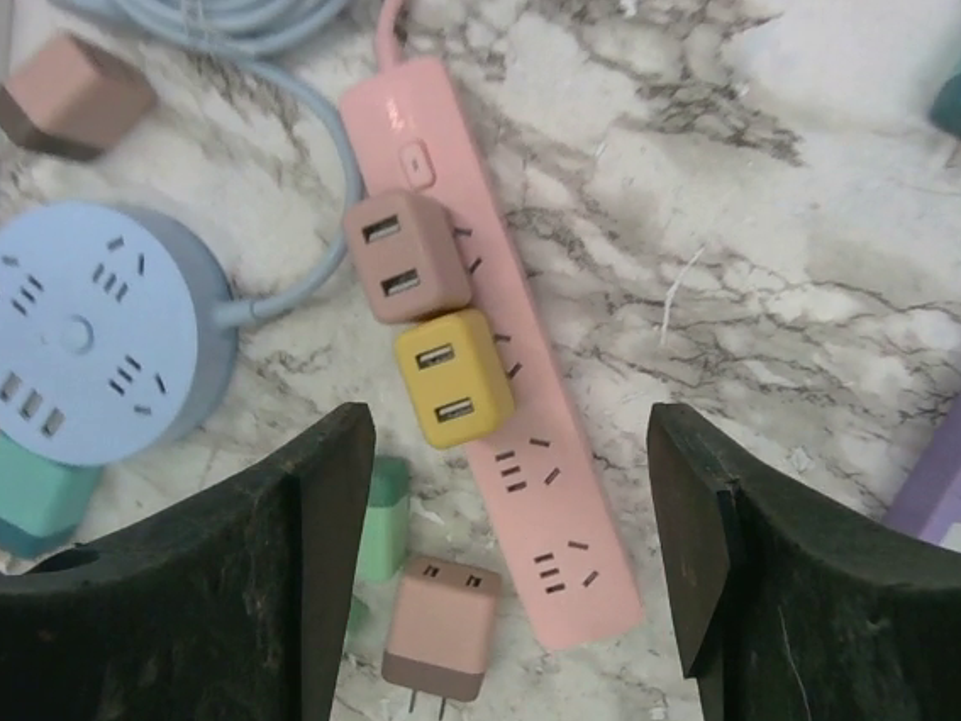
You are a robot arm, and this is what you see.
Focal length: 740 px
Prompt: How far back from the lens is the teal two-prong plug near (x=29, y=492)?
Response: about 30.6 centimetres

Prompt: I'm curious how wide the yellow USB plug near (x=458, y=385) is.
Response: about 3.1 centimetres

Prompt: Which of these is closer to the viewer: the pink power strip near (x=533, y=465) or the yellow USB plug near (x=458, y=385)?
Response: the yellow USB plug

